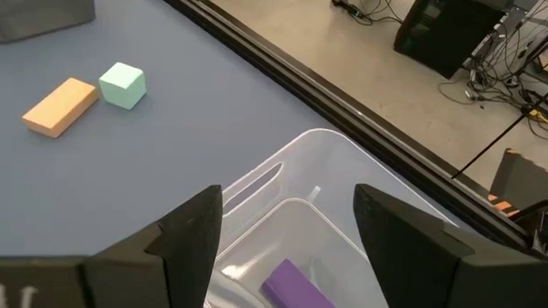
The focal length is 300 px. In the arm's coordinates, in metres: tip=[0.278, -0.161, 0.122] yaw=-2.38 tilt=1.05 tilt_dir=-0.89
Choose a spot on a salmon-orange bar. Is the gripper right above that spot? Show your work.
Salmon-orange bar: at (50, 117)
Spot straight below the gripper: (246, 289)
Error right in the image ≈ -0.176 m
Error up in the image ≈ 0.125 m
Image right, in the arm's axes = (cos(yaw), sin(yaw)) = (cos(-2.38), sin(-2.38)) = (-0.724, -0.690)
Image up, in the arm's axes = (-sin(yaw), cos(yaw)) = (0.690, -0.724)
Move = error right × image right + error up × image up = -0.176 × (-0.724, -0.690) + 0.125 × (0.690, -0.724) = (0.214, 0.031) m
Goal = tip + move = (0.278, -0.161) + (0.214, 0.031) = (0.492, -0.130) m
Length of the move = √(0.214² + 0.031²) = 0.216 m
Lined up (within 0.02 m)? 0.216 ≥ 0.02, so no
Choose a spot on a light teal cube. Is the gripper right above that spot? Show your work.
Light teal cube: at (123, 82)
Spot straight below the gripper: (246, 289)
Error right in the image ≈ -0.126 m
Error up in the image ≈ 0.170 m
Image right, in the arm's axes = (cos(yaw), sin(yaw)) = (cos(-2.38), sin(-2.38)) = (-0.724, -0.690)
Image up, in the arm's axes = (-sin(yaw), cos(yaw)) = (0.690, -0.724)
Move = error right × image right + error up × image up = -0.126 × (-0.724, -0.690) + 0.170 × (0.690, -0.724) = (0.209, -0.036) m
Goal = tip + move = (0.278, -0.161) + (0.209, -0.036) = (0.487, -0.197) m
Length of the move = √(0.209² + (-0.036)²) = 0.212 m
Lined up (within 0.02 m)? 0.212 ≥ 0.02, so no
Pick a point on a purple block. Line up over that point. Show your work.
Purple block: at (290, 291)
Spot straight below the gripper: (246, 289)
Error right in the image ≈ 0.028 m
Error up in the image ≈ -0.004 m
Image right, in the arm's axes = (cos(yaw), sin(yaw)) = (cos(-2.38), sin(-2.38)) = (-0.724, -0.690)
Image up, in the arm's axes = (-sin(yaw), cos(yaw)) = (0.690, -0.724)
Move = error right × image right + error up × image up = 0.028 × (-0.724, -0.690) + (-0.004) × (0.690, -0.724) = (-0.023, -0.016) m
Goal = tip + move = (0.278, -0.161) + (-0.023, -0.016) = (0.255, -0.177) m
Length of the move = √((-0.023)² + (-0.016)²) = 0.028 m
Already lined up (within 0.02 m)? 0.028 ≥ 0.02, so no
